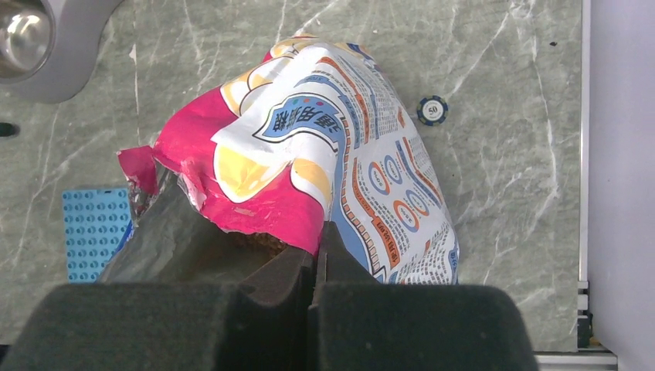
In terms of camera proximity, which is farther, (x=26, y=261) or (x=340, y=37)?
(x=26, y=261)

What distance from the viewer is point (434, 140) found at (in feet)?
1.460

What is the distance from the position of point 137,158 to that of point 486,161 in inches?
16.12

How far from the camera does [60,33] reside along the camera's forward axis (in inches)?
16.51

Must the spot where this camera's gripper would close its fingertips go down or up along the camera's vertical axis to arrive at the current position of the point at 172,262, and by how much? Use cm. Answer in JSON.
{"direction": "down", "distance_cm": 1.9}

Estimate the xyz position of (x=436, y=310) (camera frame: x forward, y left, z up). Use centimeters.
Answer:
(3.2, -1.0, -1.2)

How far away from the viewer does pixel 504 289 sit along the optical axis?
44.8 centimetres

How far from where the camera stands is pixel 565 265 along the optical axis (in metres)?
0.442

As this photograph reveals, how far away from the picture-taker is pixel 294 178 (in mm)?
143

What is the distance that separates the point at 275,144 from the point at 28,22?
52.6cm

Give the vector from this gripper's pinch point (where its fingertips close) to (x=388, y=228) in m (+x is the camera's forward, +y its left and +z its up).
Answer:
(0.062, -0.040, -0.009)

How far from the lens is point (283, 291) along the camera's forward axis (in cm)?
7.1

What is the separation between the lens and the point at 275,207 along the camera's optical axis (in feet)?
0.443

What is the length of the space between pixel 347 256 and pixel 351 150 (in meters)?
0.104

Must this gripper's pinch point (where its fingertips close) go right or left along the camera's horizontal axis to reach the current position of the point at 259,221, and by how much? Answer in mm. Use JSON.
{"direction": "left", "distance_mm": 23}

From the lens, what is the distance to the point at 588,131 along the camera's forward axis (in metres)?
0.436

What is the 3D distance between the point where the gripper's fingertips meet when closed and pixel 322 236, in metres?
0.029

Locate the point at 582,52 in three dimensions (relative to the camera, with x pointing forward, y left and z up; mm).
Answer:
(431, -323, 170)

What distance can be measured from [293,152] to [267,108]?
0.043 meters

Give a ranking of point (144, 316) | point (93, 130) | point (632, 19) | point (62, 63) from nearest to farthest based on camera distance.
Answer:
point (144, 316), point (632, 19), point (62, 63), point (93, 130)

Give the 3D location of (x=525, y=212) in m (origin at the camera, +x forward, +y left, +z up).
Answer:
(0.443, -0.255, -0.039)

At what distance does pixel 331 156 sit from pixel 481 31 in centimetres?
38.7

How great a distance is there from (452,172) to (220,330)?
44.9 centimetres

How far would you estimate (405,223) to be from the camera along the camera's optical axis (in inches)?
9.06

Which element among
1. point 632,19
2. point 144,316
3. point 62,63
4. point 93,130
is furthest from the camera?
point 93,130

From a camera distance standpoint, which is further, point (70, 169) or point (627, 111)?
point (70, 169)

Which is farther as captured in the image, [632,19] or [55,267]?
[55,267]
